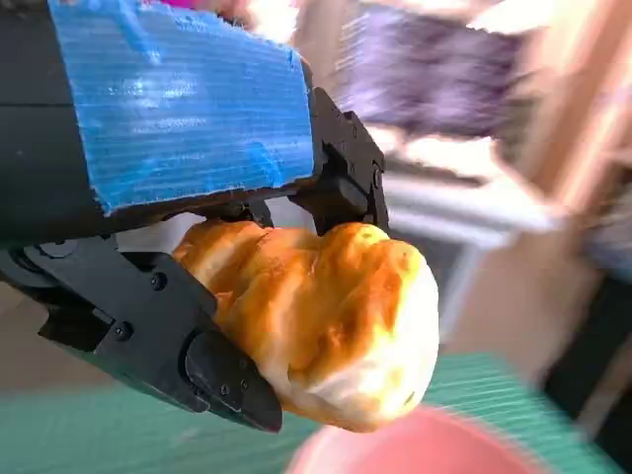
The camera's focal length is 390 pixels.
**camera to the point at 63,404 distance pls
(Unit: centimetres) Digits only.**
35.2

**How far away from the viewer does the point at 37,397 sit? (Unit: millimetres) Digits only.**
353

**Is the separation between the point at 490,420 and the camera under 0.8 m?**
Yes

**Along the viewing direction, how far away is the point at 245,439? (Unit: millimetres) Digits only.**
353

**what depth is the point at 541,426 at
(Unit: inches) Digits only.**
17.4

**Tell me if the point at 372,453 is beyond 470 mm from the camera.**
No

